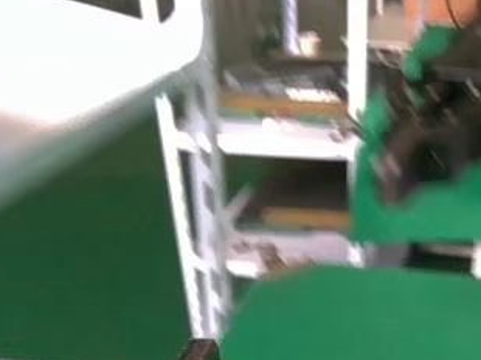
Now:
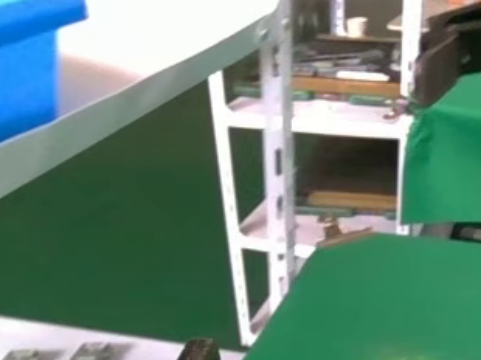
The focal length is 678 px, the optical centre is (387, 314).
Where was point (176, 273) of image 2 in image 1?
[130, 293]
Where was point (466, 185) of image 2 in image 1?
[414, 204]
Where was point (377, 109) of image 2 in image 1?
[326, 129]
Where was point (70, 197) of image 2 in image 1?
[21, 216]
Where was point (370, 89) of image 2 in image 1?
[318, 107]
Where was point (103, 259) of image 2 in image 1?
[55, 280]
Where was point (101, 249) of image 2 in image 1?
[53, 269]
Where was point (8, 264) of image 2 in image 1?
out of view
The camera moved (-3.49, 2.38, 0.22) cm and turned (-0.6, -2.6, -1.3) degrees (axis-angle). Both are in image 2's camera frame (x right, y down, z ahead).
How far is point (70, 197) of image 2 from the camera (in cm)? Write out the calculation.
In image 1: (21, 216)
Lens distortion: small
Corrected for the turn = (21, 216) rotated by (0.6, 2.6, 1.3) degrees = (62, 203)
Disparity in x = 62 − 70 = -8 px, too small to triangulate
Depth by eye ≈ 239.7 cm
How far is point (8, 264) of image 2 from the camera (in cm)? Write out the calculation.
In image 1: out of view, so can't triangulate
Depth by eye ≈ 203.5 cm
